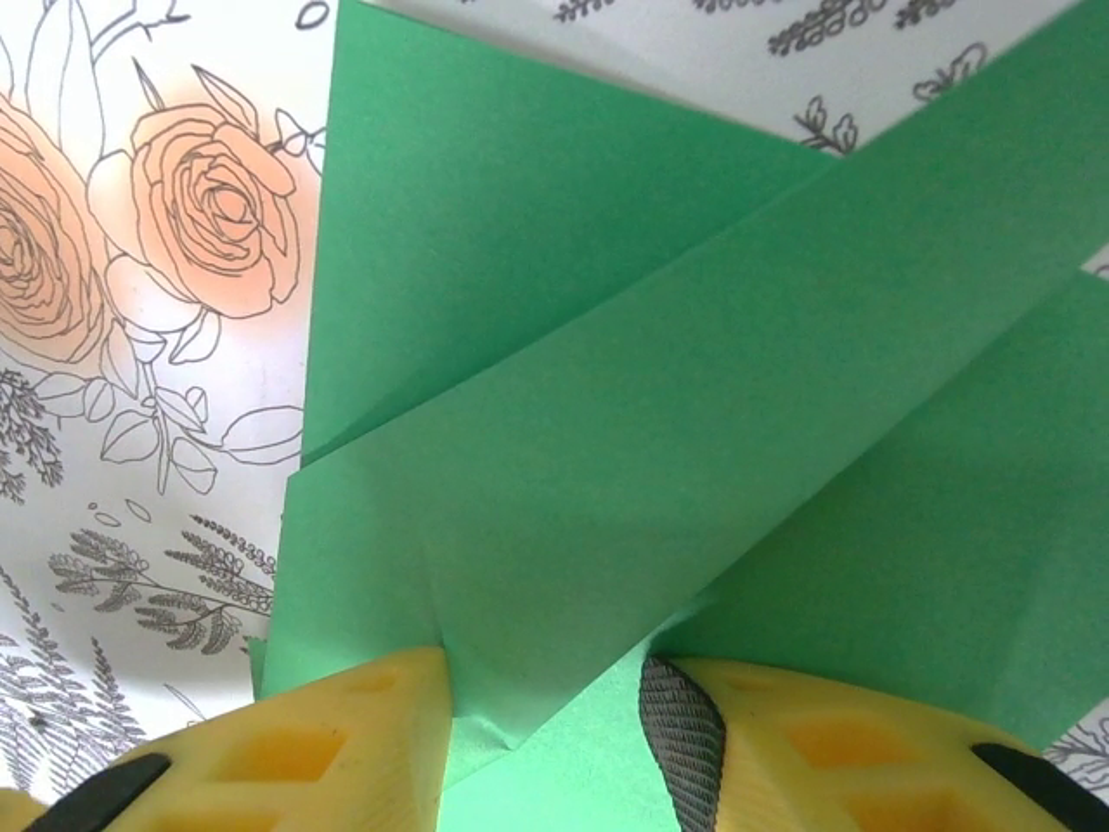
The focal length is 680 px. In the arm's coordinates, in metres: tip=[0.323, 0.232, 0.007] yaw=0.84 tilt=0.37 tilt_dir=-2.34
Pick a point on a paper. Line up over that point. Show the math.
Paper: pixel (693, 399)
Spot straight below the gripper: (568, 673)
Error right in the image: about 0.015 m
Error up in the image: about 0.044 m
Image right, in the arm's axes = (cos(yaw), sin(yaw)) = (cos(0.84), sin(0.84)) = (0.667, 0.745)
Image up, in the arm's axes = (-sin(yaw), cos(yaw)) = (-0.745, 0.667)
Move = error right * image right + error up * image up = 0.015 * (0.667, 0.745) + 0.044 * (-0.745, 0.667) = (-0.023, 0.041) m
Goal = tip + move = (0.323, 0.232) + (-0.023, 0.041) = (0.300, 0.273) m
Distance to move = sqrt((-0.023)^2 + 0.041^2) = 0.047 m
Lined up before the move (within 0.02 m)? 0.047 >= 0.02, so no
